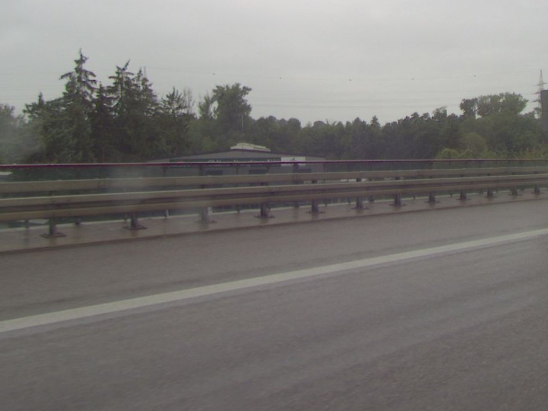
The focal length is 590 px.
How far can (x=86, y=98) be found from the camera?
63.9m

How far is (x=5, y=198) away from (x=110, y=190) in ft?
7.69

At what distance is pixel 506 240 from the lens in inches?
361

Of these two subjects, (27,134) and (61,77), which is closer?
(27,134)

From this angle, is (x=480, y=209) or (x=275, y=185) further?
(x=480, y=209)

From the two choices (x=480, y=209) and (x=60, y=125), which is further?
(x=60, y=125)

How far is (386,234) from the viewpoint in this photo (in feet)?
31.7

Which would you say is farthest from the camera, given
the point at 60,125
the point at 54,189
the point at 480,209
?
the point at 60,125

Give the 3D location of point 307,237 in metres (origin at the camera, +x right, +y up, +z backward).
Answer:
(0.54, -0.47, -9.34)

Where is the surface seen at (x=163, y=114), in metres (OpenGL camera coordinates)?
(-14.72, 11.69, -78.98)

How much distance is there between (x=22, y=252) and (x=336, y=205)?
7.25 meters

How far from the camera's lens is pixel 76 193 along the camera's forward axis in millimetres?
10352

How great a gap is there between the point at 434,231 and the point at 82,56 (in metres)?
62.8

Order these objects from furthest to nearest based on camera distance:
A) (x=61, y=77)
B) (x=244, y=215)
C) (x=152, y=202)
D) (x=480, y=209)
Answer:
(x=61, y=77), (x=480, y=209), (x=244, y=215), (x=152, y=202)

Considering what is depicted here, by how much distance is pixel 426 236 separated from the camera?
31.2 feet

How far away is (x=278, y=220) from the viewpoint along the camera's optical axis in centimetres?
1082

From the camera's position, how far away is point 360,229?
1013 centimetres

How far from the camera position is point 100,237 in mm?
8894

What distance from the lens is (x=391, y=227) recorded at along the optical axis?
34.5 ft

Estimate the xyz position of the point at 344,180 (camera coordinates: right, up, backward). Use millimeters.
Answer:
(1701, 581, -14177)

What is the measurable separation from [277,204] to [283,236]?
3.54 m

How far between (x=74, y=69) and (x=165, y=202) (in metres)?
60.8

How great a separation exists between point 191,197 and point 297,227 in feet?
6.30
